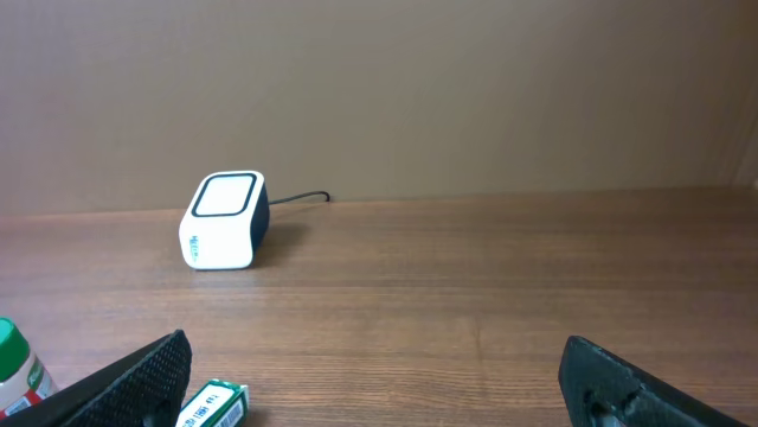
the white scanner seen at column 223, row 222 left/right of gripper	left
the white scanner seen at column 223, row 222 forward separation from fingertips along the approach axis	0.338 meters
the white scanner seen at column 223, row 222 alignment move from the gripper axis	0.184 meters to the left; 0.130 meters down
